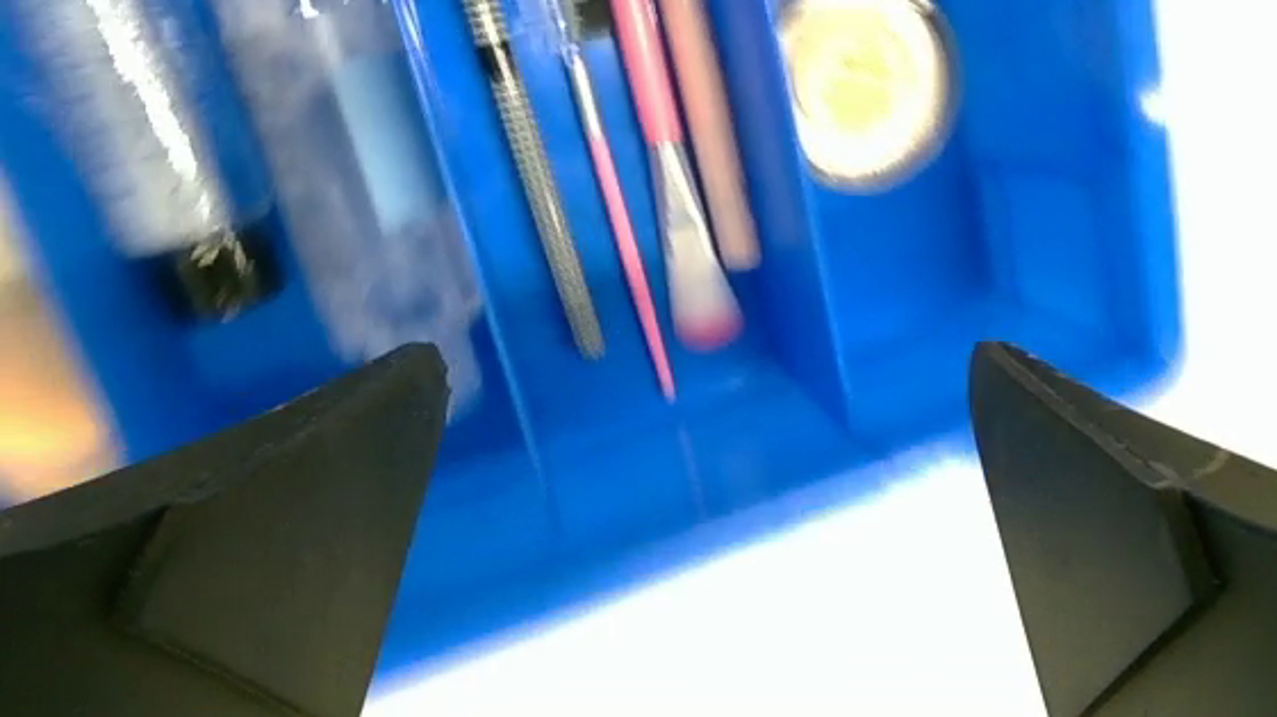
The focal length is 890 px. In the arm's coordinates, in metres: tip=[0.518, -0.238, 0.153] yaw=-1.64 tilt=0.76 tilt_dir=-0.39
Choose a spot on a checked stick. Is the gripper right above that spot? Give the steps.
Checked stick: at (520, 126)
Where the gripper would land: (594, 249)
Gap right in the picture ≈ -0.021 m
Gap up in the picture ≈ 0.037 m
Picture right, in the arm's axes = (cos(yaw), sin(yaw)) = (cos(-1.64), sin(-1.64)) = (-0.069, -0.998)
Picture up, in the arm's axes = (-sin(yaw), cos(yaw)) = (0.998, -0.069)
Move = gap right × picture right + gap up × picture up = -0.021 × (-0.069, -0.998) + 0.037 × (0.998, -0.069) = (0.038, 0.018) m
New position = tip + move = (0.518, -0.238) + (0.038, 0.018) = (0.556, -0.220) m
Length of the move = √(0.038² + 0.018²) = 0.042 m
Lined up (within 0.02 m)? 0.042 ≥ 0.02, so no
